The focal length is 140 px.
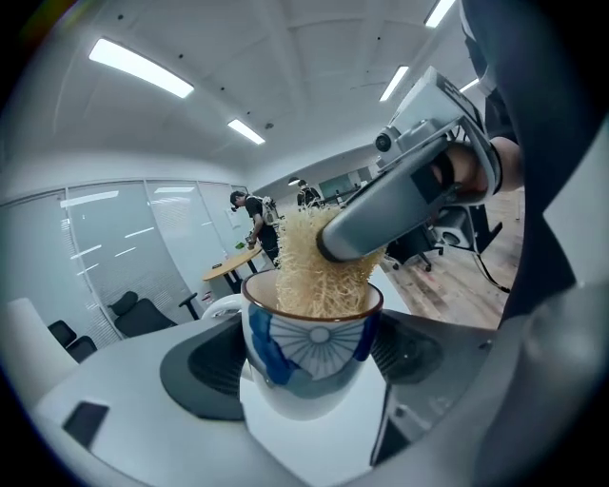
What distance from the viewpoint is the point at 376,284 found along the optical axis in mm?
419

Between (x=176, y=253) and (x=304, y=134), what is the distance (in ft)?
14.32

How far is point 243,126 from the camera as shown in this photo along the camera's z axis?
79.09 inches

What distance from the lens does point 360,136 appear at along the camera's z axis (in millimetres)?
3566

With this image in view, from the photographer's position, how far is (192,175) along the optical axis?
7.174ft

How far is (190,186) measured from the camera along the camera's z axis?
82.56 inches

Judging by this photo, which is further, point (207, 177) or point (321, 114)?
point (321, 114)

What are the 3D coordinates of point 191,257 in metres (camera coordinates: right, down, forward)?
(-1.729, 0.235, 1.815)

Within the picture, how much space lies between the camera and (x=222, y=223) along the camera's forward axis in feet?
8.87

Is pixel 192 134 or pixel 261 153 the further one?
pixel 261 153

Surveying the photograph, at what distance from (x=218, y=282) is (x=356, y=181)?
5716 mm

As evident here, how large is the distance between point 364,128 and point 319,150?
5.136 feet

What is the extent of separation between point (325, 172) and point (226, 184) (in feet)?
12.43

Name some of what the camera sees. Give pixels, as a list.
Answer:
- blue-patterned white ceramic cup (313, 338)

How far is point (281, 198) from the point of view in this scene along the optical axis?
18.812 feet

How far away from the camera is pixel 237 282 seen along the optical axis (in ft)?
7.42

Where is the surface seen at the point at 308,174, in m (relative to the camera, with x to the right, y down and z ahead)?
(0.074, -2.725, 5.497)

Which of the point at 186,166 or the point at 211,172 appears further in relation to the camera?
the point at 211,172
